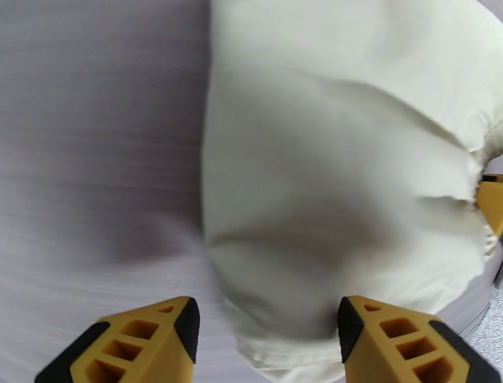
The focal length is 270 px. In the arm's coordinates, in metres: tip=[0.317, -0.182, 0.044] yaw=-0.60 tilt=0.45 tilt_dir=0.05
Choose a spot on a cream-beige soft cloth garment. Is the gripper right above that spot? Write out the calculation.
Cream-beige soft cloth garment: at (355, 113)
Spot straight below the gripper: (236, 271)
Offset right in the picture ~ 0.045 m
Offset up in the picture ~ 0.074 m
Picture right, in the arm's axes = (cos(yaw), sin(yaw)) = (cos(-0.60), sin(-0.60)) = (0.825, -0.565)
Picture up, in the arm's axes = (-sin(yaw), cos(yaw)) = (0.565, 0.825)
Move = offset right * picture right + offset up * picture up = 0.045 * (0.825, -0.565) + 0.074 * (0.565, 0.825) = (0.079, 0.036) m
New position = tip + move = (0.317, -0.182) + (0.079, 0.036) = (0.396, -0.146) m
Length of the move = sqrt(0.079**2 + 0.036**2) = 0.087 m
Lined up (within 0.02 m)? 0.087 >= 0.02, so no
